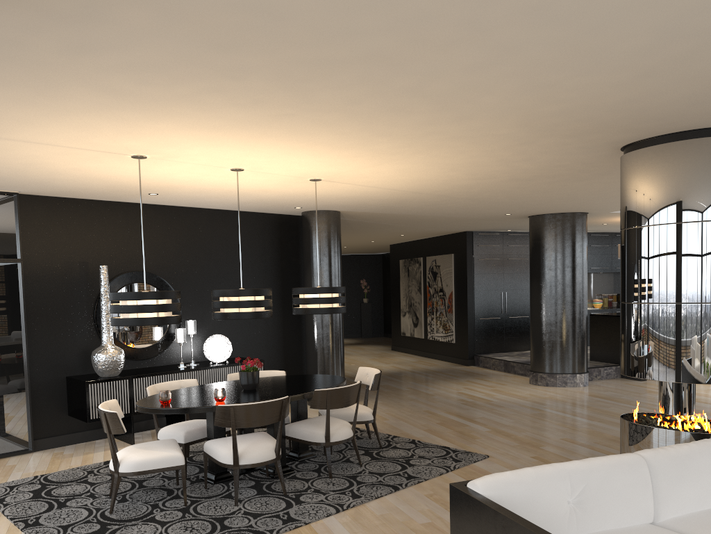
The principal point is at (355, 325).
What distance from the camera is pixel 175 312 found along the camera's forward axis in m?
7.63

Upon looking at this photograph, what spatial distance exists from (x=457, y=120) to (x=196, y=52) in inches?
73.8

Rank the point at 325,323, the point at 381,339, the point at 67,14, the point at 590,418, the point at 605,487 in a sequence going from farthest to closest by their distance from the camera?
the point at 381,339 > the point at 325,323 > the point at 590,418 > the point at 605,487 > the point at 67,14

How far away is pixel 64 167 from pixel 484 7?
4.05 metres

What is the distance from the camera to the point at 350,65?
295 cm

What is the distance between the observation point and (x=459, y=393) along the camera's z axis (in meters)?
9.37

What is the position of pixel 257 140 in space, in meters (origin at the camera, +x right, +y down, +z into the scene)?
(-0.70, -1.33, 4.39)

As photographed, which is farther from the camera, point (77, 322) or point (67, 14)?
point (77, 322)

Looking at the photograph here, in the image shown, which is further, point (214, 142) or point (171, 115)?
point (214, 142)

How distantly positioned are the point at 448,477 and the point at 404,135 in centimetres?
288

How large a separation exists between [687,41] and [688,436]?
2.93 metres

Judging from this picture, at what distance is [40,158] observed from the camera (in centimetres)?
478

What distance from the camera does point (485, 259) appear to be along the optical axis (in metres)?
12.5

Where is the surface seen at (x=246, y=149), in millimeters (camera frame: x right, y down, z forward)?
(-831, -1343, 4686)

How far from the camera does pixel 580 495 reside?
2.86 meters

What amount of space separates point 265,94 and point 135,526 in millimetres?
3070

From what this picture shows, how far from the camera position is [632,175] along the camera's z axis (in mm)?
4799

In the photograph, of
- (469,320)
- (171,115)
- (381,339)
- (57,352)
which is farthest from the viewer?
(381,339)

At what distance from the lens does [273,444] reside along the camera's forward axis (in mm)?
4981

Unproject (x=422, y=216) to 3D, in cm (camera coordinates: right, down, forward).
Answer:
(104, -170, 955)

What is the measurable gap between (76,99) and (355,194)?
158 inches

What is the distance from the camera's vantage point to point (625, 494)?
2.93 meters

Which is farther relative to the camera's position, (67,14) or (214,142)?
(214,142)
